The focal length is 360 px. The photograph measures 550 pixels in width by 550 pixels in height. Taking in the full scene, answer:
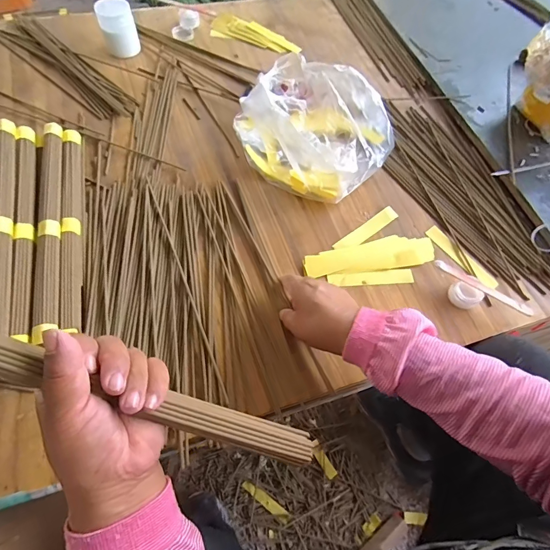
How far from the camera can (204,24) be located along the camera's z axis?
695mm

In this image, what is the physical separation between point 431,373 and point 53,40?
773 millimetres

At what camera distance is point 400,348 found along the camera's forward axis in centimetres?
29.9

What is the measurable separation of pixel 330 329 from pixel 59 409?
21.9 centimetres

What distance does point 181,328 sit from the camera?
0.405 meters

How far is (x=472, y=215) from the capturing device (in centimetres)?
50.9

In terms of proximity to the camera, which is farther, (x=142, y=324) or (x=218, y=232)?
(x=218, y=232)

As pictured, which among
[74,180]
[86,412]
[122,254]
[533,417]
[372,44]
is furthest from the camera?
[372,44]

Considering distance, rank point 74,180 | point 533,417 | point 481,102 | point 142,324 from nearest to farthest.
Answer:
point 533,417 → point 142,324 → point 74,180 → point 481,102

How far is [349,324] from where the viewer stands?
328mm

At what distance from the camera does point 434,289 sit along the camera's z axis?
46.0 centimetres

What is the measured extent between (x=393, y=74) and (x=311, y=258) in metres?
0.427

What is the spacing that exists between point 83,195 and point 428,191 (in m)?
0.476

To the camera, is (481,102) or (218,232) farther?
(481,102)

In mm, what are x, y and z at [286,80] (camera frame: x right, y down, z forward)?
(19, -309, 587)

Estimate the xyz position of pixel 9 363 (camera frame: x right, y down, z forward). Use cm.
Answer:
(-15.5, 5.2, 21.4)

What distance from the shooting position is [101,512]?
221 millimetres

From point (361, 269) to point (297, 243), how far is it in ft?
0.292

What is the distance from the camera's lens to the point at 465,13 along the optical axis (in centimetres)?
76.3

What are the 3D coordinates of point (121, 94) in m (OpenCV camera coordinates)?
(-0.242, -0.283, 0.585)

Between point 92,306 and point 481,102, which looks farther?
point 481,102

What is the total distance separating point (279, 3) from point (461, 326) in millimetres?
736

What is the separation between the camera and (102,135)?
538 millimetres
